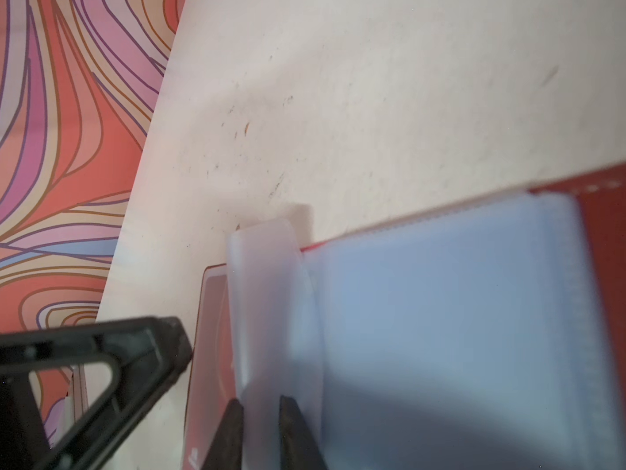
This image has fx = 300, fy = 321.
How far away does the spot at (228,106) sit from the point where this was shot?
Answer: About 20.7cm.
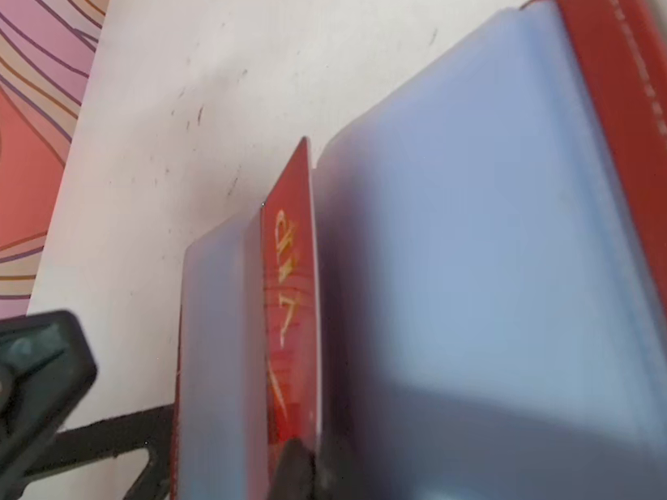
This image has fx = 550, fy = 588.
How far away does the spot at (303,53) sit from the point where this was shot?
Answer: About 17.5cm.
